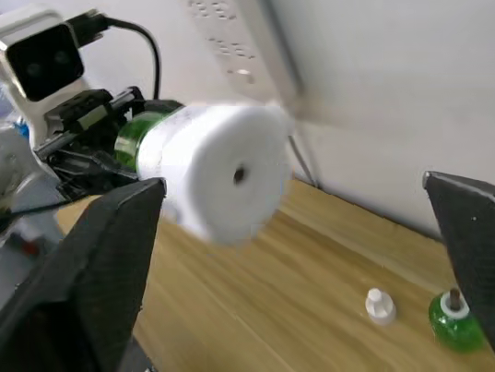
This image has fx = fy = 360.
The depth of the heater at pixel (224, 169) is 14.1 cm.
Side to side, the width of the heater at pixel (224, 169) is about 7.2 cm.
